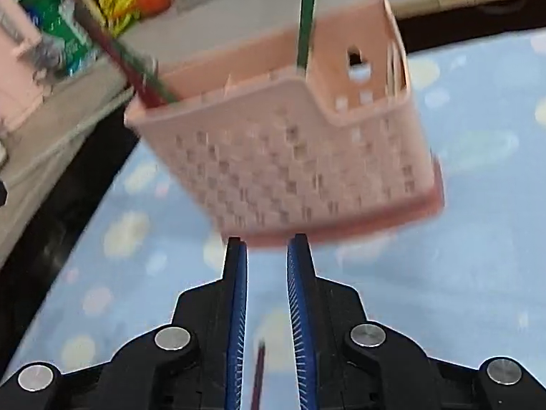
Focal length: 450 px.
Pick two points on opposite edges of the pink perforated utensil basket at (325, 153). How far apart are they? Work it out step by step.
Actual size: about 14.5 cm
Opposite edges: (251, 40), (309, 234)
Size in the image = sqrt((309 - 251)^2 + (234 - 40)^2) = 202 px
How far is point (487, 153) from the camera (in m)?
0.31
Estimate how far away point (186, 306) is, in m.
0.09
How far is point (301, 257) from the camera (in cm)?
10.9
